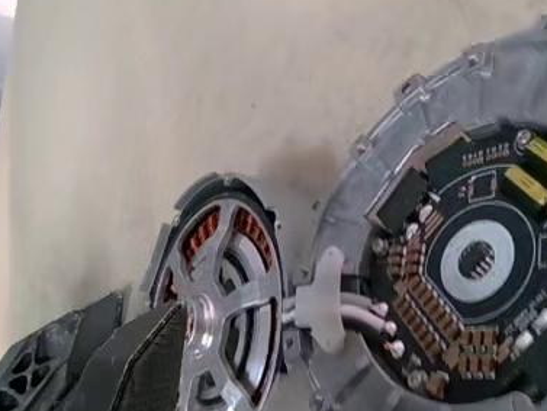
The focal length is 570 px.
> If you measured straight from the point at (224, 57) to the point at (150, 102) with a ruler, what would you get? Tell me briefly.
Close to 7.0 cm.
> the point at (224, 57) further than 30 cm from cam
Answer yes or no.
No.
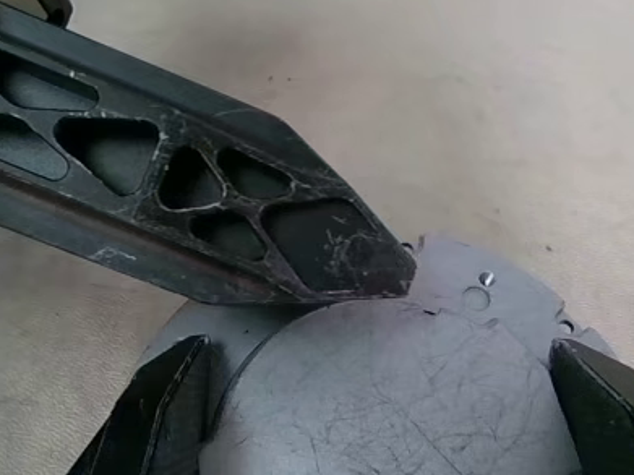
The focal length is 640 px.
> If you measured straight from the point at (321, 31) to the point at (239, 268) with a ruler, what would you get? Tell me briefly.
Close to 11.7 cm.
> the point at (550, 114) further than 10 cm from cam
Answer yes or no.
Yes.
